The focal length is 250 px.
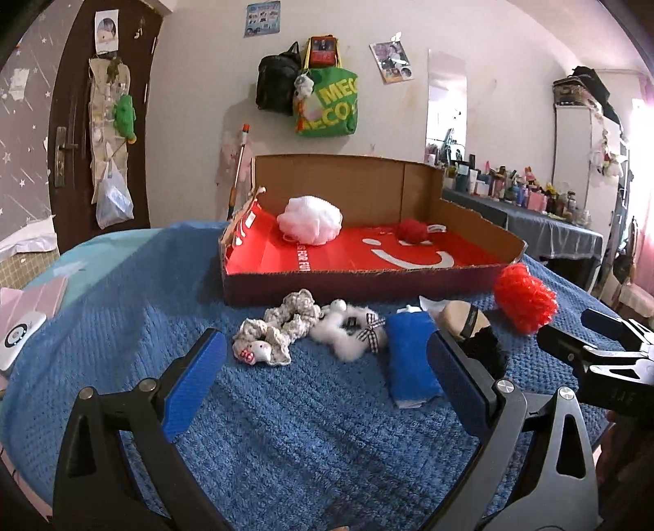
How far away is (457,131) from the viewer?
127.4 cm

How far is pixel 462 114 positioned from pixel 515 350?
161.9 centimetres

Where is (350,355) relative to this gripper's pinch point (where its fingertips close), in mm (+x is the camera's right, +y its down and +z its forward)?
(19, 35, 46)

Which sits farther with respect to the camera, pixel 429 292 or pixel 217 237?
pixel 217 237

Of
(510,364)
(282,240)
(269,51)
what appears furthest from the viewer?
(269,51)

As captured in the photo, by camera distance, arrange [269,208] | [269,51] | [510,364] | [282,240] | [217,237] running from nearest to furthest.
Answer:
1. [510,364]
2. [282,240]
3. [217,237]
4. [269,208]
5. [269,51]

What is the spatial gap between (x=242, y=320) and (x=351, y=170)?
0.34m

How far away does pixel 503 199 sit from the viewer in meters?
1.25

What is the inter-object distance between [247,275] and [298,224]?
0.548 ft

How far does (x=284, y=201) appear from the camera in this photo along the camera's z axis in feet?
1.45

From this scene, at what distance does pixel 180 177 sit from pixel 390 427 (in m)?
1.59

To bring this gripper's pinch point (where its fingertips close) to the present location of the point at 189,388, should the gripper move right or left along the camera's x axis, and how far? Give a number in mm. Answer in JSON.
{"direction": "left", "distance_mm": 47}

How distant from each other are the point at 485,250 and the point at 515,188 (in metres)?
1.40

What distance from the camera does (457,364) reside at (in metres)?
0.08

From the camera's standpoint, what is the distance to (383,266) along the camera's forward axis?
32.1cm

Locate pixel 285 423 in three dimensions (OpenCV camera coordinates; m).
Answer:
(-0.022, 0.094, 0.122)

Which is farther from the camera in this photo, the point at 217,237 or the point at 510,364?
the point at 217,237

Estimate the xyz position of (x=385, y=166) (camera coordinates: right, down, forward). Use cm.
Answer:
(11.5, -17.8, 44.2)

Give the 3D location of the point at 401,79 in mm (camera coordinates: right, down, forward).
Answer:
(445, -1057, 1138)

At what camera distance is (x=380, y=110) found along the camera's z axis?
121.9cm

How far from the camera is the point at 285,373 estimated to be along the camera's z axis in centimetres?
16.1

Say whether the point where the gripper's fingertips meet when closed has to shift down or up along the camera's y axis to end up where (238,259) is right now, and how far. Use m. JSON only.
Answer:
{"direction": "up", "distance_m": 0.036}

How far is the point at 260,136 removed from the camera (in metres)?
1.24

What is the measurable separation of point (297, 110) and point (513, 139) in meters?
1.52

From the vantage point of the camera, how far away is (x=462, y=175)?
4.083ft

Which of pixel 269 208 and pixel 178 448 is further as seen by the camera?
pixel 269 208

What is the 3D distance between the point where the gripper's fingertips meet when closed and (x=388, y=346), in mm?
82
